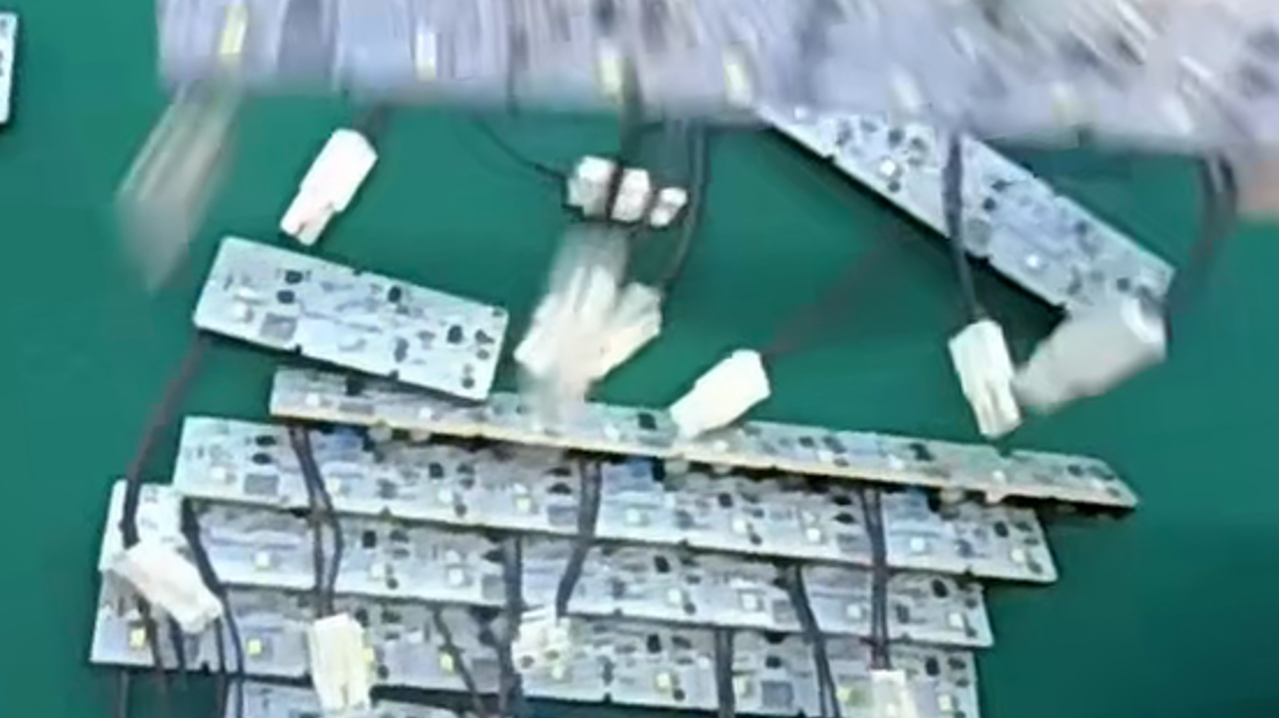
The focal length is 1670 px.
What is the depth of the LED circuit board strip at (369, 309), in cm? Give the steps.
Edges: (204, 280), (500, 363)
Physical size: about 6.7 cm
Size in pixels = sqrt((500 - 204)^2 + (363 - 280)^2) = 307 px
Distance = focal length * physical size / size in pixels = 1670 * 6.7 / 307 = 36.4 cm
